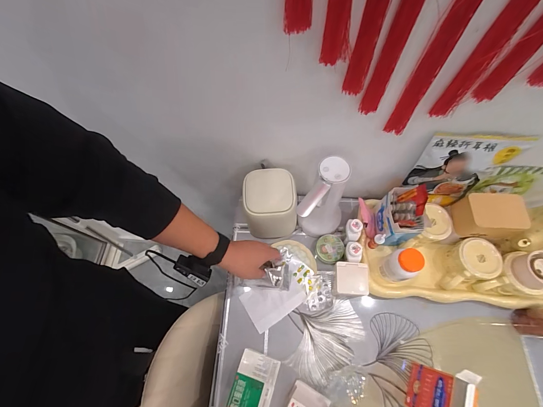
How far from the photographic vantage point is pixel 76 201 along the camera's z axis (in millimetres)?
351

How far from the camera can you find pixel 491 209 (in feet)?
1.747

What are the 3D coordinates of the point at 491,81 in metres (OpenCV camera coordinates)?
(0.296, -0.165, 0.354)

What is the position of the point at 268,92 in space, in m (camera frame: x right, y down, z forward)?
(-0.006, -0.192, 0.454)

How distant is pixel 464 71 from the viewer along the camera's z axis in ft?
1.146

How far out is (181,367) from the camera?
0.607 meters

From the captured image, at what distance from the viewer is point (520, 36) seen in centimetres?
29.7

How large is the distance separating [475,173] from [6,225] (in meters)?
0.731

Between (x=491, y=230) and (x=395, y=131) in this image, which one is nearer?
(x=395, y=131)

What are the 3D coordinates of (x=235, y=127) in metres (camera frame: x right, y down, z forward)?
(-0.078, -0.163, 0.565)

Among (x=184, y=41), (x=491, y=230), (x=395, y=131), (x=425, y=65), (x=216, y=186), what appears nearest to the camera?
(x=425, y=65)

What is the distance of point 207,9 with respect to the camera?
0.316 m

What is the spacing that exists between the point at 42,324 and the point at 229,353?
0.394 m

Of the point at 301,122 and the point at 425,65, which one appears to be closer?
the point at 425,65

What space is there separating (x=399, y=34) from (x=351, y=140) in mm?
212

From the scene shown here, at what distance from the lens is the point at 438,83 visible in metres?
0.374

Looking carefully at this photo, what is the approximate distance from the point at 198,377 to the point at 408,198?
0.660 m

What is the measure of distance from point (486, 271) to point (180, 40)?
71.9cm

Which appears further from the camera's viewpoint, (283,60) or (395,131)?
(395,131)

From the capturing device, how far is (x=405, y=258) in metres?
0.526

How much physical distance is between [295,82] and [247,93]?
0.110m

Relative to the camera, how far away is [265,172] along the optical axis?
23.85 inches

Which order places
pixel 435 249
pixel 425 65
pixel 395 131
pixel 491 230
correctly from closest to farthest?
pixel 425 65 < pixel 395 131 < pixel 491 230 < pixel 435 249
